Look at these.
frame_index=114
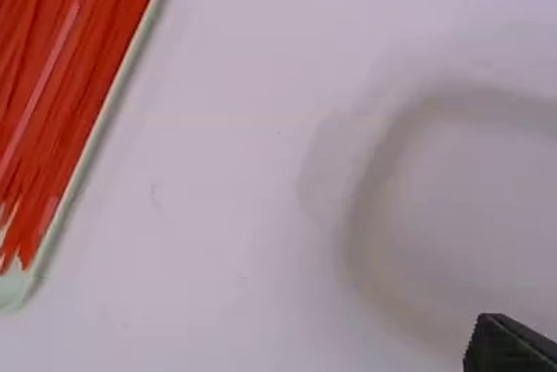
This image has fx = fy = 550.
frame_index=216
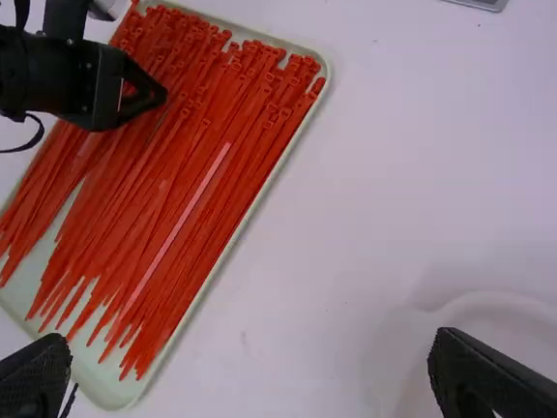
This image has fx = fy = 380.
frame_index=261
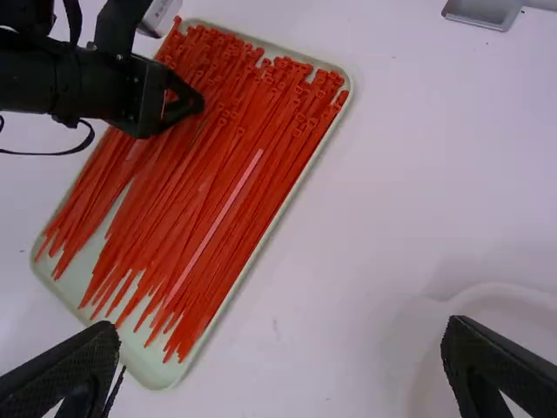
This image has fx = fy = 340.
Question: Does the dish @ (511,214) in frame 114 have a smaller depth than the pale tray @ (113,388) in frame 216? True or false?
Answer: True.

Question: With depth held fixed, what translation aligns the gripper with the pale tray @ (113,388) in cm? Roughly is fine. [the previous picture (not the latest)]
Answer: Left 12 cm; down 22 cm.

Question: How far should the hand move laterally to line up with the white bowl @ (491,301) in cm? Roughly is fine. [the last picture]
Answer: Right 15 cm.

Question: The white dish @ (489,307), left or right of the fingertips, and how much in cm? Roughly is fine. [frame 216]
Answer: Right 15 cm.

